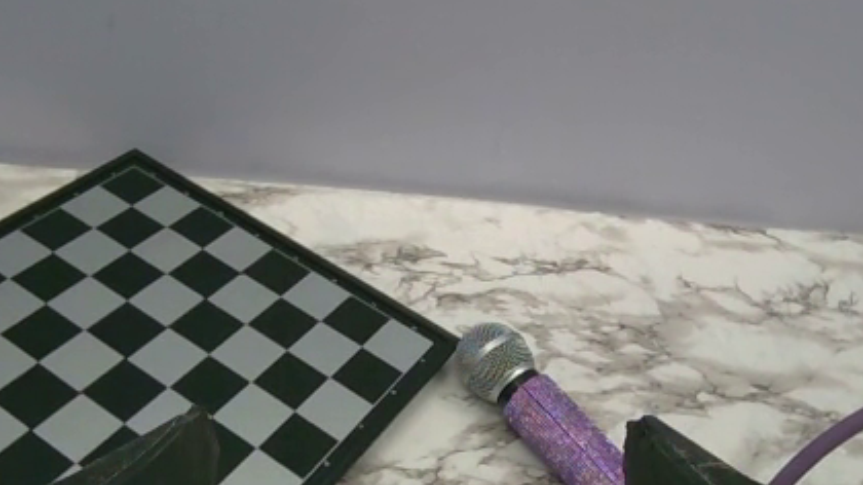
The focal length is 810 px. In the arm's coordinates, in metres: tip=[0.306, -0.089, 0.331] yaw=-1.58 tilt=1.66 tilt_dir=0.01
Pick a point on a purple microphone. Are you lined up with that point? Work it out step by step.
Purple microphone: at (494, 356)
Going straight down, the gripper lands: below the picture
Gap right in the picture ≈ 0.080 m
Gap up in the picture ≈ 0.277 m
Picture right, in the arm's axes = (cos(yaw), sin(yaw)) = (cos(-1.58), sin(-1.58)) = (-0.009, -1.000)
Picture up, in the arm's axes = (-sin(yaw), cos(yaw)) = (1.000, -0.009)
Move = gap right * picture right + gap up * picture up = 0.080 * (-0.009, -1.000) + 0.277 * (1.000, -0.009) = (0.276, -0.082) m
Goal = tip + move = (0.306, -0.089) + (0.276, -0.082) = (0.582, -0.171) m
Length of the move = sqrt(0.276^2 + (-0.082)^2) = 0.288 m
Lined up (within 0.02 m)? 0.288 >= 0.02, so no
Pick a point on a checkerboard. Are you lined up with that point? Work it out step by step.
Checkerboard: at (128, 303)
Going straight down, the gripper lands: below the picture
Gap right in the picture ≈ -0.165 m
Gap up in the picture ≈ 0.303 m
Picture right, in the arm's axes = (cos(yaw), sin(yaw)) = (cos(-1.58), sin(-1.58)) = (-0.009, -1.000)
Picture up, in the arm's axes = (-sin(yaw), cos(yaw)) = (1.000, -0.009)
Move = gap right * picture right + gap up * picture up = -0.165 * (-0.009, -1.000) + 0.303 * (1.000, -0.009) = (0.304, 0.162) m
Goal = tip + move = (0.306, -0.089) + (0.304, 0.162) = (0.610, 0.073) m
Length of the move = sqrt(0.304^2 + 0.162^2) = 0.344 m
Lined up (within 0.02 m)? 0.344 >= 0.02, so no
